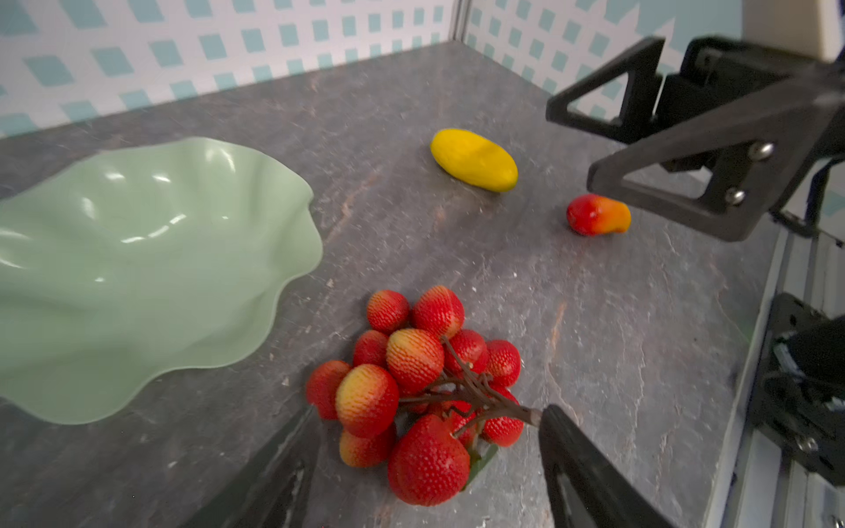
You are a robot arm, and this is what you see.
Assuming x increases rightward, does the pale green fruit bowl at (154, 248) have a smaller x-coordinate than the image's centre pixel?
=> yes
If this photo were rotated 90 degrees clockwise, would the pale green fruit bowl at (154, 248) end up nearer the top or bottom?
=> top
